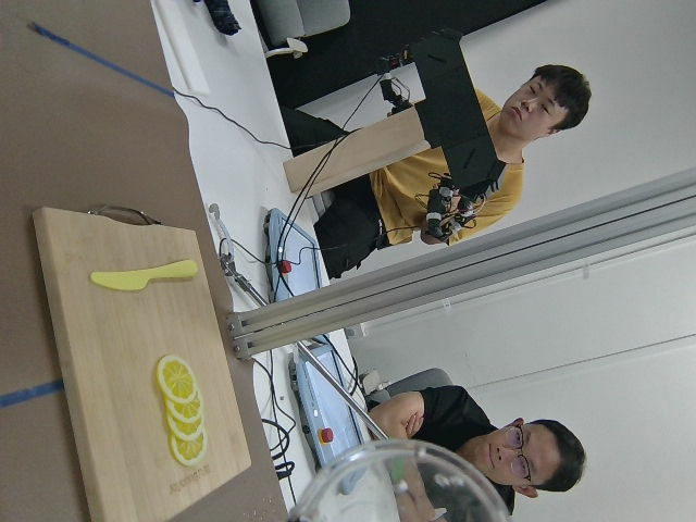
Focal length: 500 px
Is the surface at (151,498) farther from the camera than the surface at (219,336)? Reply YES or NO.
Answer:
NO
From the camera, how far is the surface at (643,388)? In mm, please.
Answer:
2257
How far is the surface at (162,385) from where the picture was taken? In mm, please.
Answer:
551
The surface at (184,218) or the surface at (571,392), which one's closer?
Answer:
surface at (184,218)
what depth is the surface at (637,297) at
In mm, please.
Answer:
2257
